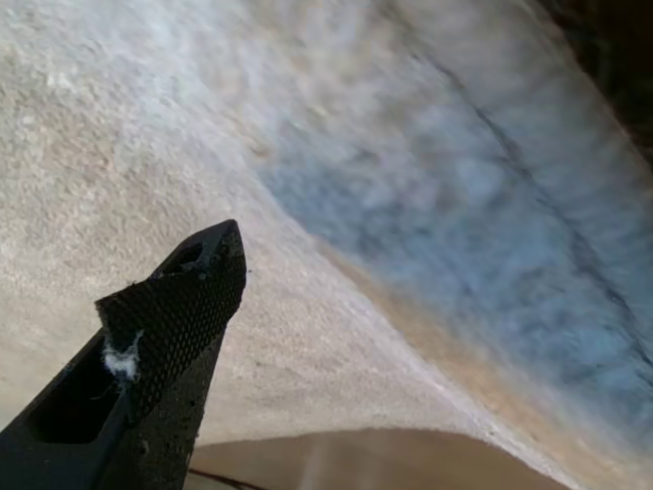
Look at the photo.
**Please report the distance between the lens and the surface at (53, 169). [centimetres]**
24.8 cm

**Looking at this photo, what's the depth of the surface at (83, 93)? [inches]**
8.0 in

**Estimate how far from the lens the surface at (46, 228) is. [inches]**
11.8 in

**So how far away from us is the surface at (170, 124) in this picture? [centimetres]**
19.7 cm

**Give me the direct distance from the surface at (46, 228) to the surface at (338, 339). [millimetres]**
136 mm

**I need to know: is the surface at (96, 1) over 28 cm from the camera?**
no

